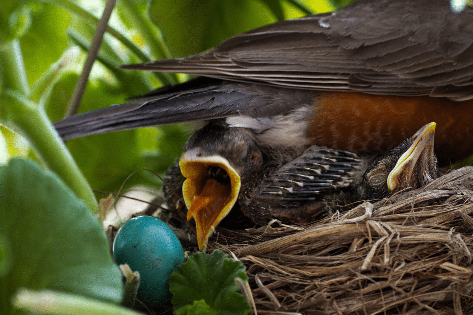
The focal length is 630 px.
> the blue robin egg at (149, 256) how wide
It's about 0.020 meters across.
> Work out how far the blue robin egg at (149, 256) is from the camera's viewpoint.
Roughly 0.190 meters.
